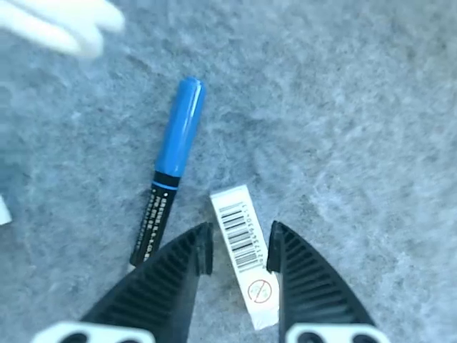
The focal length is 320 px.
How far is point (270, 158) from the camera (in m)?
0.145
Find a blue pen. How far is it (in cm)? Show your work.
Location: (186, 110)
Edge pixels: (155, 170), (180, 178)
Apparent size = √((180 - 155)² + (178 - 170)²) = 26 px
True size ≈ 1.1 cm
Depth = focal length × true size / apparent size = 320 × 1.1 / 26 = 13.5 cm
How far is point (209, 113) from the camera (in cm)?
14.1
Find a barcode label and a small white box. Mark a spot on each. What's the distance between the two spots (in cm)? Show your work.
Barcode label: at (243, 242), depth ≈ 13.9 cm
Small white box: at (232, 204), depth ≈ 13.9 cm
Difference in the image plane ≈ 1.7 cm
Depth difference = 13.9 - 13.9 = 0.0 cm
Total distance = √(difference in the image plane² + depth difference²) = √(1.7² + 0.0²) = 1.7 cm
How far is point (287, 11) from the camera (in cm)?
13.9
